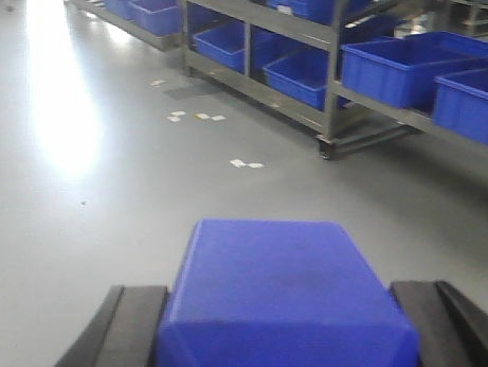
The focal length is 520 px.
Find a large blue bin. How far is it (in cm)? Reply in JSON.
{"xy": [285, 337], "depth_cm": 8.6}
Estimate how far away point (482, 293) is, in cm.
161.8
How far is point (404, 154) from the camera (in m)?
2.472
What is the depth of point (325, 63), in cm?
257.1
